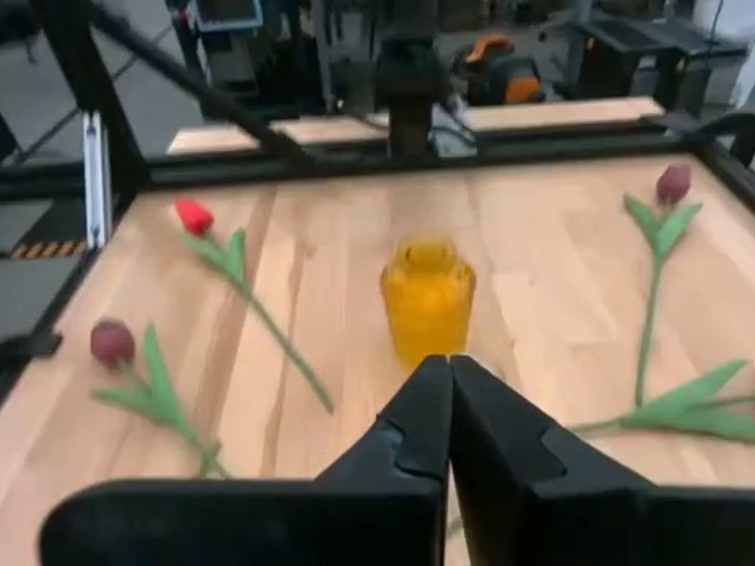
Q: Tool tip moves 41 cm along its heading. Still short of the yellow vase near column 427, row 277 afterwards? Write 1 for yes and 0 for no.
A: 0
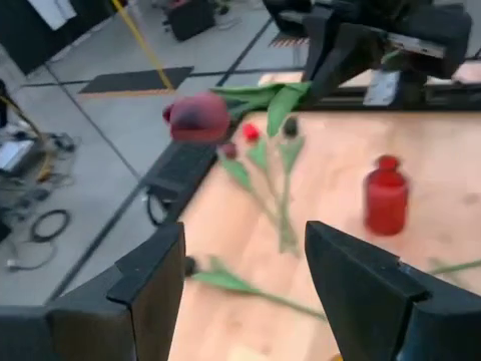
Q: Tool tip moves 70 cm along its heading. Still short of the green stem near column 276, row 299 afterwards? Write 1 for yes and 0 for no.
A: 0
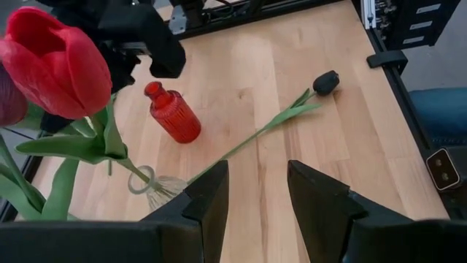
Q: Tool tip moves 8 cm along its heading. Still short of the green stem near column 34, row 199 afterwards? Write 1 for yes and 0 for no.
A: 0
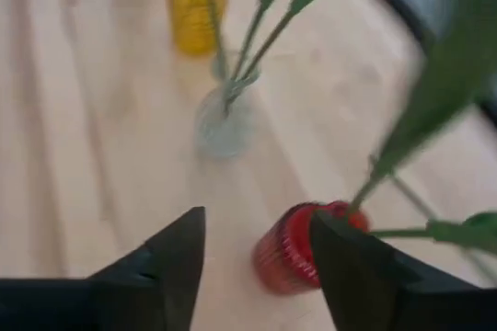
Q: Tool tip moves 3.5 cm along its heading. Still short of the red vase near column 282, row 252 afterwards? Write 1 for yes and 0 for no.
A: 1
